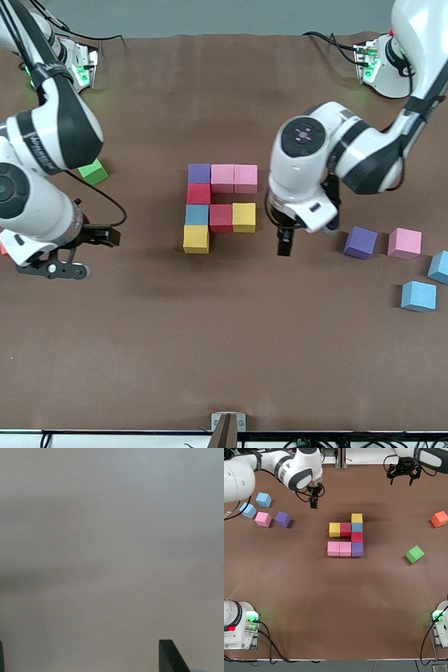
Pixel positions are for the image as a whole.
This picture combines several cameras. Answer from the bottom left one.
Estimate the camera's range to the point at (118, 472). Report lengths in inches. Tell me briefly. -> Maybe 14.1 in.
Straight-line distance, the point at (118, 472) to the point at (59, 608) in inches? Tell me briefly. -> Just about 8.8 in.
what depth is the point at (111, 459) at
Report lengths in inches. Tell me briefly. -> Depth: 13.9 in.
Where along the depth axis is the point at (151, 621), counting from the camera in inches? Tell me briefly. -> 16.9 in or so.
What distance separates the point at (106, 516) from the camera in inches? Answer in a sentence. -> The camera is 14.7 in from the point at (106, 516).
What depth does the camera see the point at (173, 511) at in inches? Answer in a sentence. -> I'd say 15.0 in.
